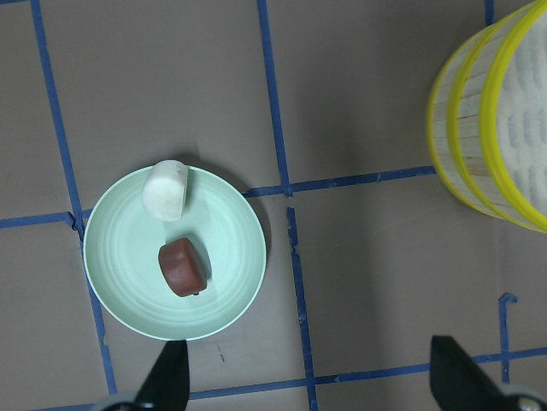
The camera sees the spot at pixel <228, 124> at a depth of 44.5 cm.
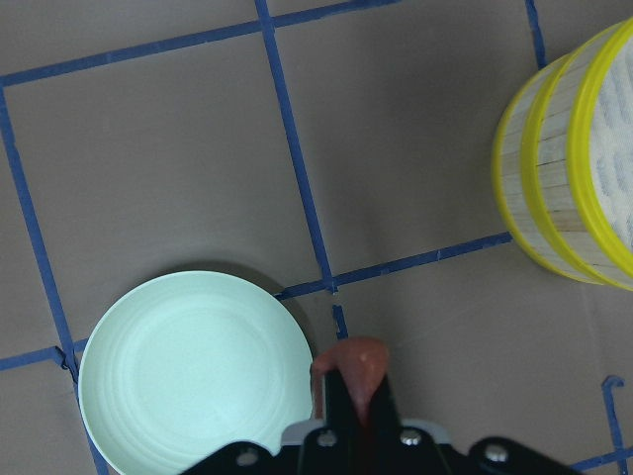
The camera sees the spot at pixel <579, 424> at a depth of 44.6 cm.
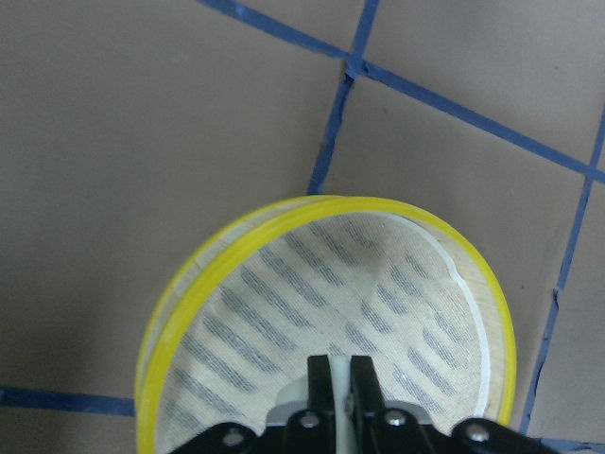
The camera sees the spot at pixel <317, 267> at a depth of 26.1 cm.
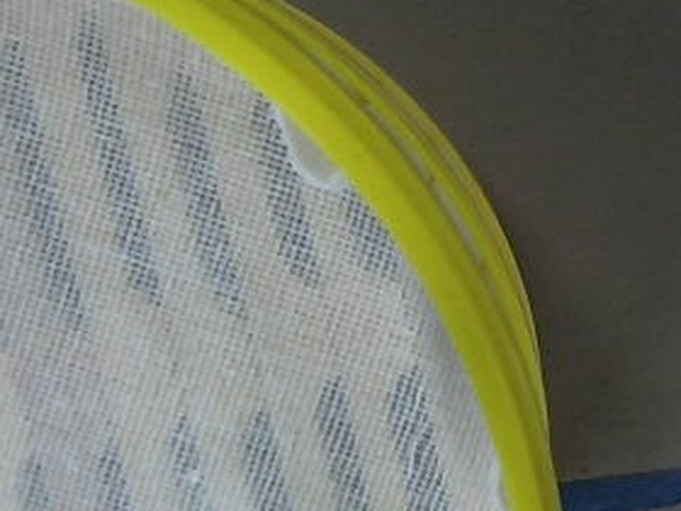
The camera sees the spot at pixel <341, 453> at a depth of 19.9 cm.
